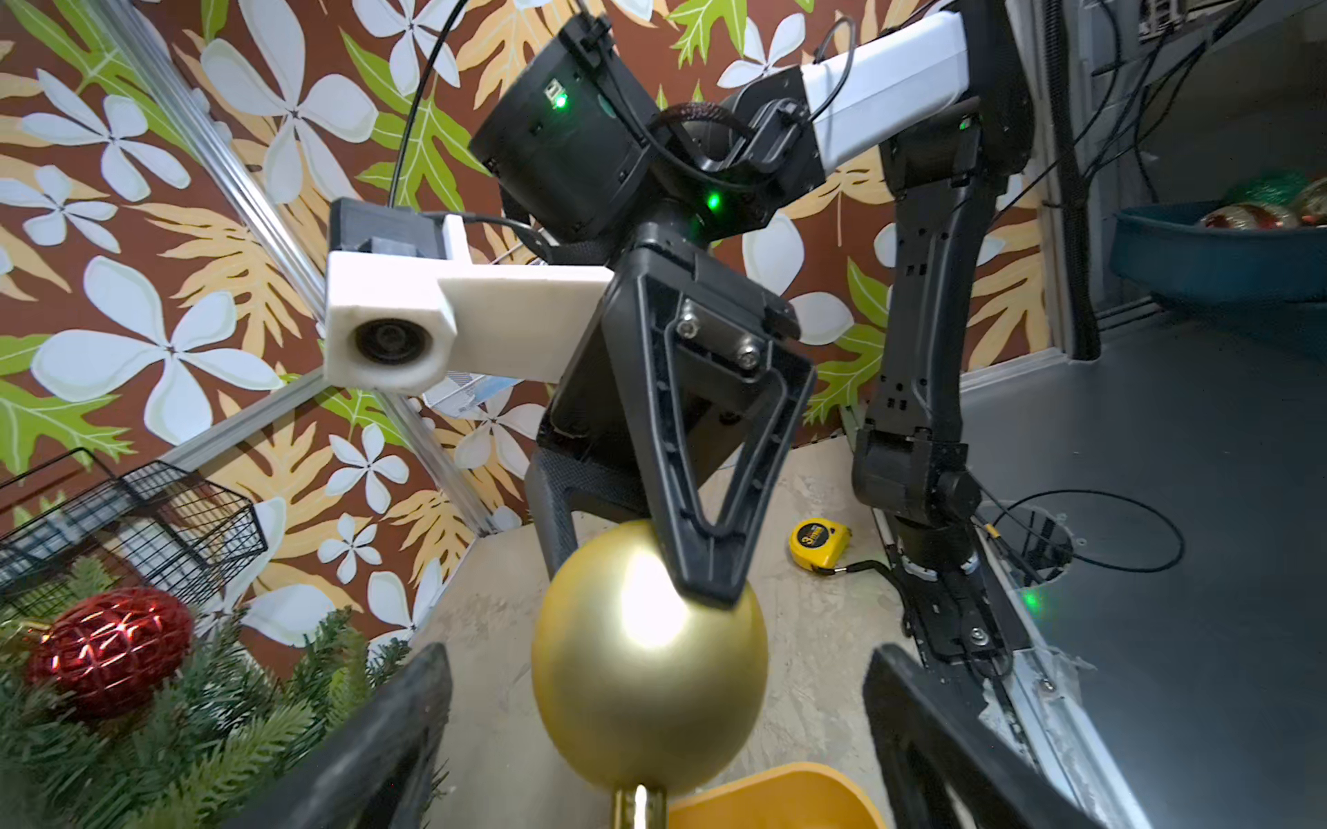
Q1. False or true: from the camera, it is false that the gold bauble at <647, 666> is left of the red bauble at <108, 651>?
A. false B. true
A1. B

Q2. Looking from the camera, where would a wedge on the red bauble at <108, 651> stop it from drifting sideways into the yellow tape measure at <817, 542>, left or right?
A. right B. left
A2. A

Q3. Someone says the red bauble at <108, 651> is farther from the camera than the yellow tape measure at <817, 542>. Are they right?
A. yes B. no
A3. B

